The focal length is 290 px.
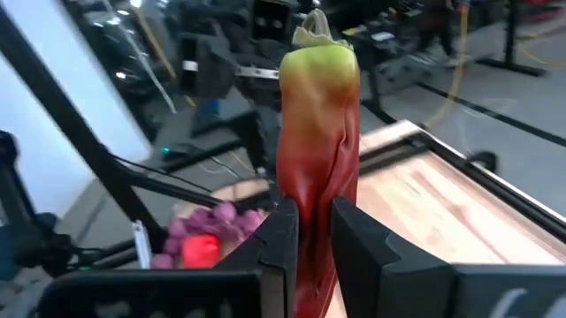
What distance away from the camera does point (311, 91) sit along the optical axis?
105 mm

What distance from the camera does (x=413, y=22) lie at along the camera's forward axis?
2.156m

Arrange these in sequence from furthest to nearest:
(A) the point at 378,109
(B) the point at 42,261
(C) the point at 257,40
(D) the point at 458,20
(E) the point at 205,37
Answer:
1. (A) the point at 378,109
2. (D) the point at 458,20
3. (B) the point at 42,261
4. (C) the point at 257,40
5. (E) the point at 205,37

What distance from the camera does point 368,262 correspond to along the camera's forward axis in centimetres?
6.4

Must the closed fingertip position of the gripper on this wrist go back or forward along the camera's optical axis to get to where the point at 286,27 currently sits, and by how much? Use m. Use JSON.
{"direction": "forward", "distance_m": 0.220}

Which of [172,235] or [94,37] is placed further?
[94,37]

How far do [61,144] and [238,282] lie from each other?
144.96 inches

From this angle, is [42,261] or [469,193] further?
[42,261]

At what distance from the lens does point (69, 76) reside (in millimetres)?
2793

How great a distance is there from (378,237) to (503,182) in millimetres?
629

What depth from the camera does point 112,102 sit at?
327.6 centimetres

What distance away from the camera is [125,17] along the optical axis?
320.8cm

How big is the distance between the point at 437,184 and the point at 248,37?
52.5 centimetres

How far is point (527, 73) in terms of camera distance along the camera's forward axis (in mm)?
2678

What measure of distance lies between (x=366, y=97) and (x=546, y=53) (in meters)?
1.823

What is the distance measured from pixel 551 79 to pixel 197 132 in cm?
301.2

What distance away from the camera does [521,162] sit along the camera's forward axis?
5.786 feet

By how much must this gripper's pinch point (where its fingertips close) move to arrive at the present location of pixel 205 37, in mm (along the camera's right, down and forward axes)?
(-91, -135, 164)

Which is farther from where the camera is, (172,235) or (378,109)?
(378,109)

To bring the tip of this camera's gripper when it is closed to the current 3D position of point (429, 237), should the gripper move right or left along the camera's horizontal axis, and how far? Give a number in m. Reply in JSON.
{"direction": "right", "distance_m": 0.247}

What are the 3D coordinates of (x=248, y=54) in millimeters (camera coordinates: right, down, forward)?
(-42, -110, 300)

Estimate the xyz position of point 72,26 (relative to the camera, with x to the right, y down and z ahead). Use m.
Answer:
(-2.242, -1.370, 2.932)

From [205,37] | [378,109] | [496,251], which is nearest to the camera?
[205,37]

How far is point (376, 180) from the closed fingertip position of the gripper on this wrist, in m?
0.624

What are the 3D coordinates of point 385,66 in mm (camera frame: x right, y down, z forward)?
(1203, -1157, 3572)

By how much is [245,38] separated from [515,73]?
338.4cm

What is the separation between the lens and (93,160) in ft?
1.868
